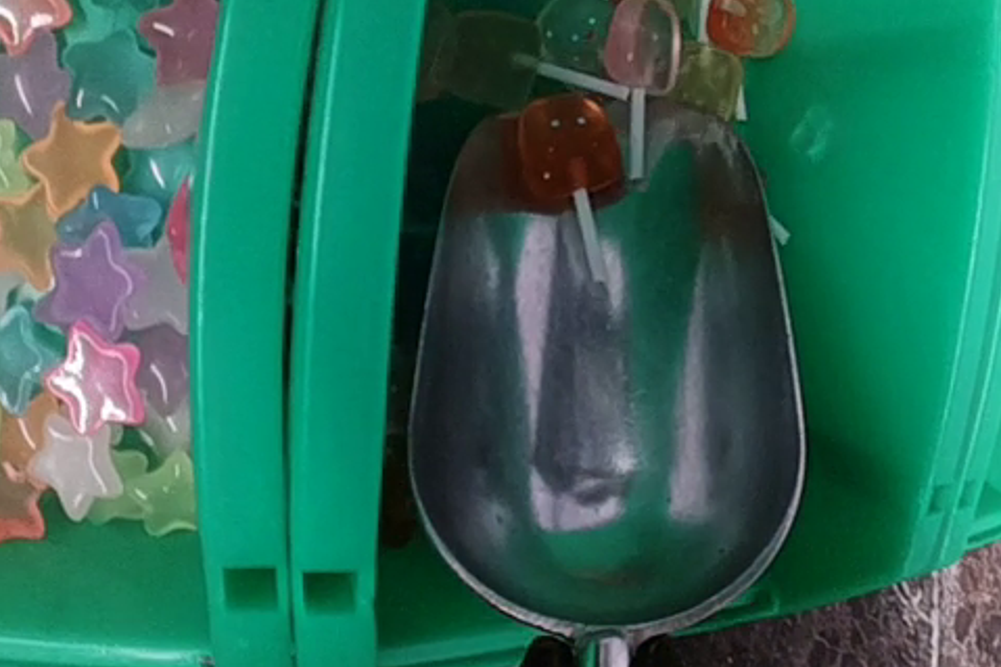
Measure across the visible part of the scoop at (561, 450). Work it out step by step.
Actual size ≈ 5.8 cm
Opposite edges: (413, 468), (801, 421)
Size in pixels = sqrt((801 - 413)^2 + (468 - 421)^2) = 391 px
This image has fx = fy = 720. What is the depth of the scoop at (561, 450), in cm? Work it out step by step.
Distance = focal length * actual size / size in pixels = 720 * 5.8 / 391 = 10.7 cm
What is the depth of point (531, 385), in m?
0.108
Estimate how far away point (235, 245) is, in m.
0.070
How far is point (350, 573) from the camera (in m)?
0.083
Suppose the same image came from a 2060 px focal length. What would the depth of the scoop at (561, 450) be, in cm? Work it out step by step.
Distance = focal length * actual size / size in pixels = 2060 * 5.8 / 391 = 30.6 cm
